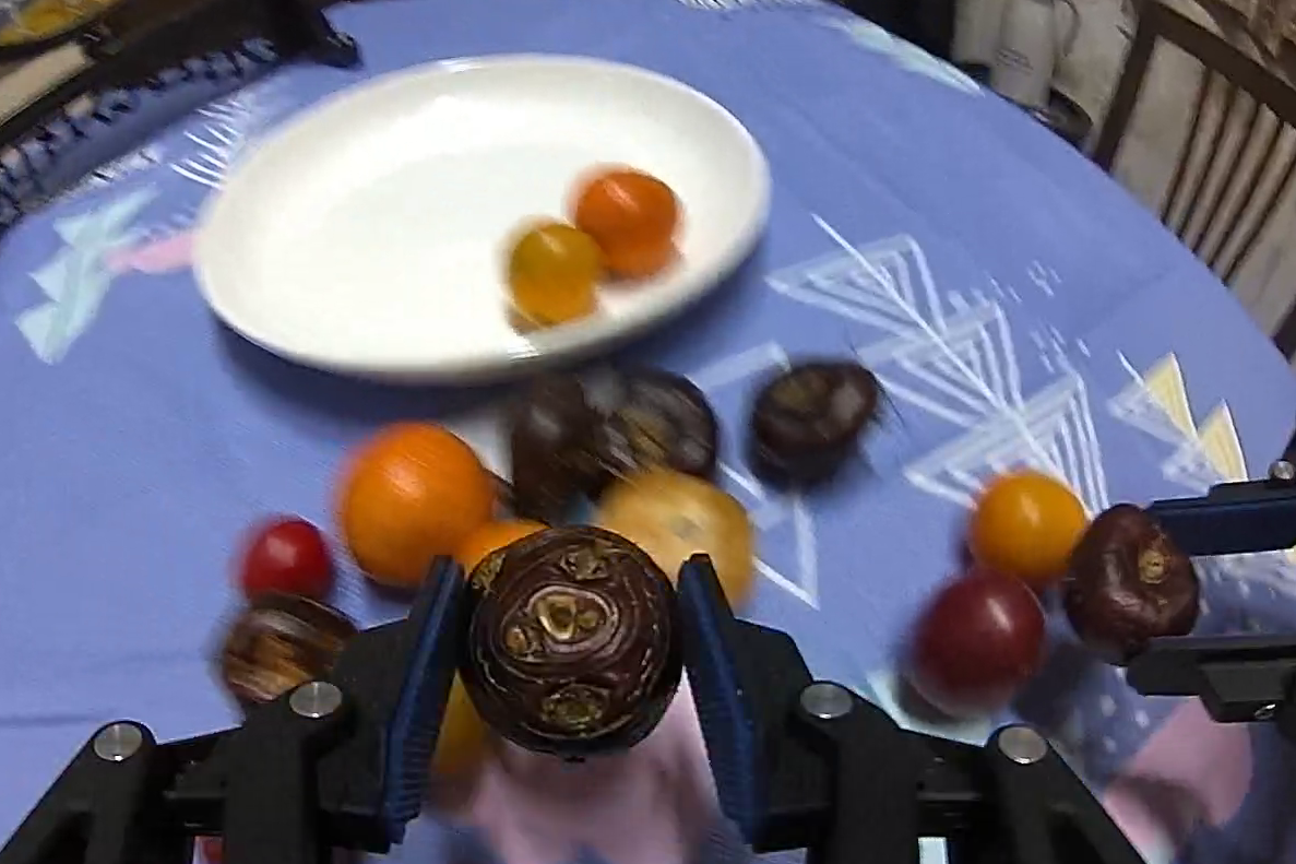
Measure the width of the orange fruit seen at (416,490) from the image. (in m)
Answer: 0.041 m.
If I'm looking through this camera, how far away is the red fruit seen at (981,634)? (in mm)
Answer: 130 mm.
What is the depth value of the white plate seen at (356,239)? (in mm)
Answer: 297 mm.
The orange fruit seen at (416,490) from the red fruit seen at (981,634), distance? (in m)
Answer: 0.143 m.
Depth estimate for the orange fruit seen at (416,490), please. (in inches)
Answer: 6.5 in.
